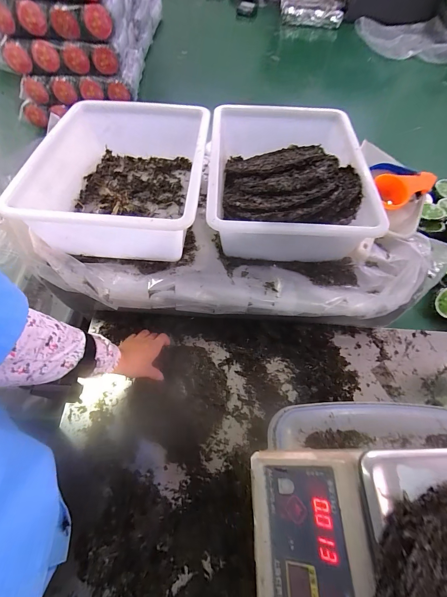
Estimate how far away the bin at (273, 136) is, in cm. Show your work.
Edge pixels: (205, 216), (387, 216)
Actual span ~ 35.4 cm
Span in pixels = 387 - 205 = 182 px
Focal length ~ 280 px
Distance = focal length * actual span / span in pixels = 280 * 35.4 / 182 = 54.5 cm
